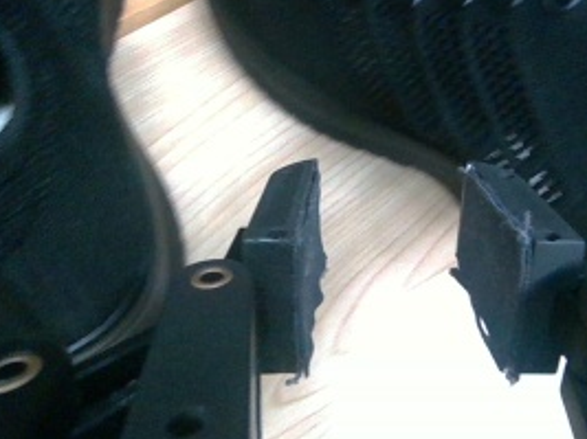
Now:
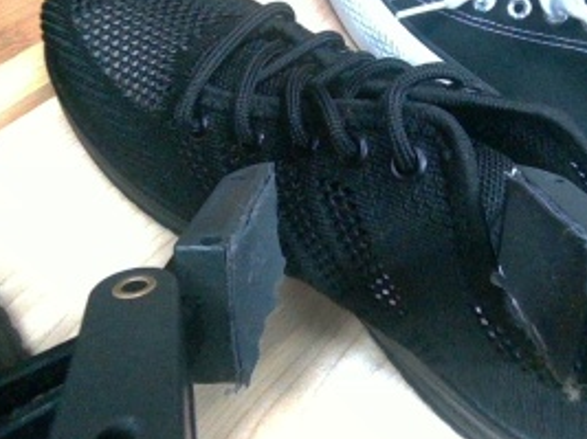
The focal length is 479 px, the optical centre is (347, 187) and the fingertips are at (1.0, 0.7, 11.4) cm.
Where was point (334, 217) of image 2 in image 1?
[481, 59]
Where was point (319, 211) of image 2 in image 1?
[468, 56]
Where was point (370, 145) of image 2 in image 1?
out of view
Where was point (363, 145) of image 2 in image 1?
out of view
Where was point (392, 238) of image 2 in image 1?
[539, 71]
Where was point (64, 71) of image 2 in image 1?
out of view
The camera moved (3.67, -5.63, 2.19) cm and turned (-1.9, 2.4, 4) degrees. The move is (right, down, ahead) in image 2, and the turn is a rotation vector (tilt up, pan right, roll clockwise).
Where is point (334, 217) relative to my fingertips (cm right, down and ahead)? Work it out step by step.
Match in image 1: (481, 59)
Lens distortion: small
With the camera's turn undone = (481, 59) rotated by (1.9, -2.4, -4) degrees = (451, 35)
Disparity in y = 35 - 217 = -182 px
Pixels from centre = 35 - 187 = -152 px
Depth = (focal length * move down - pixels from centre * move ahead) / disparity = (479 * (-5.63) - (-152) * 2.19) / (-182) = (-2696.77 - (-332.88)) / (-182) = -2363.89 / (-182) = 13.0 cm
Right of the camera = (x - centre x) * depth / focal length = (334 - 347) * 13.0 / 479 = -0.4 cm
Down from the camera = (y - centre y) * depth / focal length = (217 - 187) * 13.0 / 479 = 0.8 cm
Offset = (right, down, depth) - fingertips = (-0.4, 0.8, 13.0) - (1.0, 0.7, 11.4) = (-1.4, 0.1, 1.6) cm
Between the fingers? no
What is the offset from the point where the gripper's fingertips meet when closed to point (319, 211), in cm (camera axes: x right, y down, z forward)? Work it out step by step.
Match in image 1: (468, 56)
Lens distortion: small
With the camera's turn undone = (468, 56) rotated by (1.9, -2.4, -4) degrees = (438, 33)
Disparity in y = 33 - 211 = -178 px
Pixels from centre = 33 - 187 = -154 px
Depth = (focal length * move down - pixels from centre * move ahead) / disparity = (479 * (-5.63) - (-154) * 2.19) / (-178) = (-2696.77 - (-337.26)) / (-178) = -2359.51 / (-178) = 13.3 cm
Right of the camera = (x - centre x) * depth / focal length = (319 - 347) * 13.3 / 479 = -0.8 cm
Down from the camera = (y - centre y) * depth / focal length = (211 - 187) * 13.3 / 479 = 0.7 cm
Offset = (right, down, depth) - fingertips = (-0.8, 0.7, 13.3) - (1.0, 0.7, 11.4) = (-1.8, 0.0, 1.9) cm
Between the fingers? no
